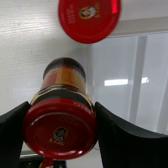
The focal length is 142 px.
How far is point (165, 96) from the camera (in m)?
0.339
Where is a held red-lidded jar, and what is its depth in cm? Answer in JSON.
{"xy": [60, 126], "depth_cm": 11.3}
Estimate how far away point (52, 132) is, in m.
0.116
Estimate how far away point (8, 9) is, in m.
0.254
